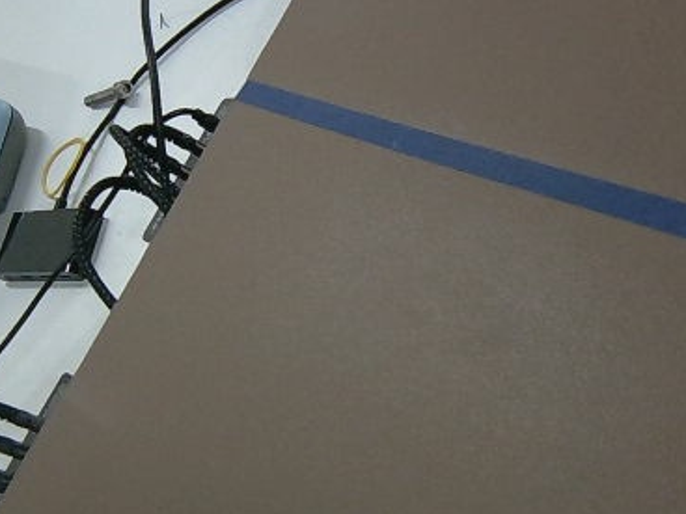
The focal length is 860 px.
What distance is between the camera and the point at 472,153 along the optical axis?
28.4 centimetres

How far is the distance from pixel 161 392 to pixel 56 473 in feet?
0.170

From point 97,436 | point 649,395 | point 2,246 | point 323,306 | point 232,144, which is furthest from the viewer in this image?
point 2,246

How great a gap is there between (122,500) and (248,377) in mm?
62

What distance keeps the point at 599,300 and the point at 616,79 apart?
0.074 meters

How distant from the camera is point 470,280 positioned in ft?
0.869

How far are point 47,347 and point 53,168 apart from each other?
13.3cm

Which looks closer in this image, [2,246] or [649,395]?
[649,395]

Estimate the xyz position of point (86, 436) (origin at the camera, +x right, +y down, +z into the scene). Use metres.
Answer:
(-0.094, 0.066, 0.318)

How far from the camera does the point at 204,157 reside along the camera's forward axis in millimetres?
349

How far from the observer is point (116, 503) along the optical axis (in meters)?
0.298

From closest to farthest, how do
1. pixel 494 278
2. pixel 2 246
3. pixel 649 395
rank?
1. pixel 649 395
2. pixel 494 278
3. pixel 2 246

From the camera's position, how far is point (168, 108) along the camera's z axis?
1.771 ft

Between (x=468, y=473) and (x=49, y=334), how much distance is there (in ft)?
1.112

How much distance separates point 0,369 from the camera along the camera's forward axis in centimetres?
51.8

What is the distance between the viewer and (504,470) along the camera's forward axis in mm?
234

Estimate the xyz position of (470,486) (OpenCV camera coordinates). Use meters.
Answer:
(0.036, 0.064, 0.237)

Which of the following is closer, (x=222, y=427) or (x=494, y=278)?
(x=494, y=278)

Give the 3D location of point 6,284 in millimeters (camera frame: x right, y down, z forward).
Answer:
(-211, 17, 547)

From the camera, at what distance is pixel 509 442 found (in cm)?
23.7

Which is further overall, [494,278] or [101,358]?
[101,358]

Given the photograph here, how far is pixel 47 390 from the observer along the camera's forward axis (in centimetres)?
48.9

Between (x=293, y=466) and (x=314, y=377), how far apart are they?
0.029m
